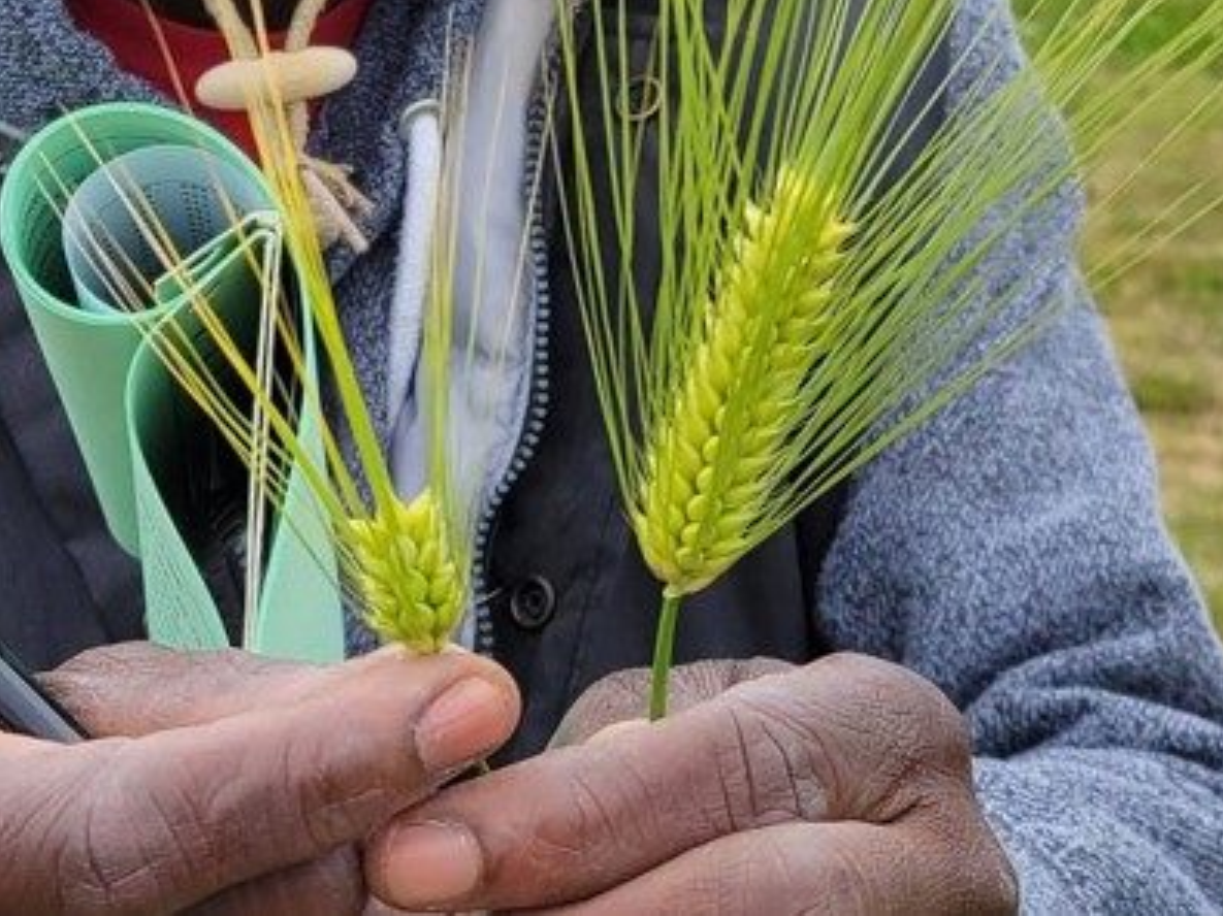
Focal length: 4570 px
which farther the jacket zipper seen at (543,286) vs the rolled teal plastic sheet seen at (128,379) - The jacket zipper
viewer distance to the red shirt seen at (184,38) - 1.31 m
